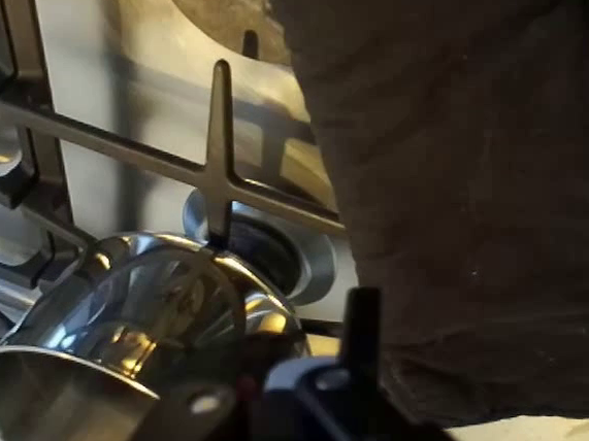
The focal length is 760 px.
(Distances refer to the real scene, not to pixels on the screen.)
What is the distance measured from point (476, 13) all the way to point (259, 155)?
0.21 m

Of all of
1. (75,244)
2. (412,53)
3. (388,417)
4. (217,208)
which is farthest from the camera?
(75,244)

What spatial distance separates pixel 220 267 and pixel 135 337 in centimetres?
6.4

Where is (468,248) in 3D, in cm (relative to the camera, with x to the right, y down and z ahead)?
(7.5, 1.2, 31.8)

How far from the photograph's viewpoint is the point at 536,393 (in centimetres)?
39.1

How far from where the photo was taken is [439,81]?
0.27 metres

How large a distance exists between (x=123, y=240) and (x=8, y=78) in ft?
0.36

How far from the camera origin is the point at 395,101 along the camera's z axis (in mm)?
273

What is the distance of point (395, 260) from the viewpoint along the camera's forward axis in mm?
324

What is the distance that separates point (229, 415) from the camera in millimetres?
111

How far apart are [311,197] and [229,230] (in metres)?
0.05

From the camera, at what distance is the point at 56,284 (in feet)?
1.44

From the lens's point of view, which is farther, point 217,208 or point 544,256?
point 217,208

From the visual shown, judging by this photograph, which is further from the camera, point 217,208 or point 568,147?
point 217,208

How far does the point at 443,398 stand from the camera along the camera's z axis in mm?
384

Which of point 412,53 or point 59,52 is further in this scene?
point 59,52

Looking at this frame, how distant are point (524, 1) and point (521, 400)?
0.23m

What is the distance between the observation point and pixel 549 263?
12.61 inches

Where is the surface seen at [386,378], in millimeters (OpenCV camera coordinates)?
(47, 80, 377)

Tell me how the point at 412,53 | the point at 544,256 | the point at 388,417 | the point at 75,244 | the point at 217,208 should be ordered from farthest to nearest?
the point at 75,244 > the point at 217,208 > the point at 544,256 > the point at 412,53 > the point at 388,417

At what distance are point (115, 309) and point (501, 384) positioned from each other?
204 millimetres

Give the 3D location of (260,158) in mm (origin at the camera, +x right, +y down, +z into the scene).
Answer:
(-18, -35, 439)

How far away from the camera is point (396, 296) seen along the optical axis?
33.8cm
